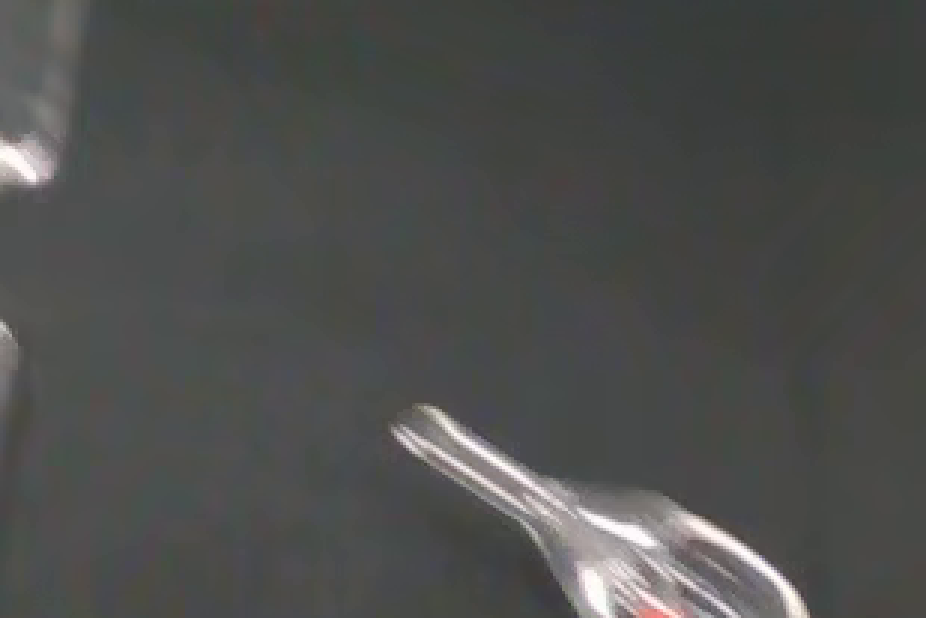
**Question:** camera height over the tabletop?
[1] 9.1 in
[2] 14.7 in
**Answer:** [2]

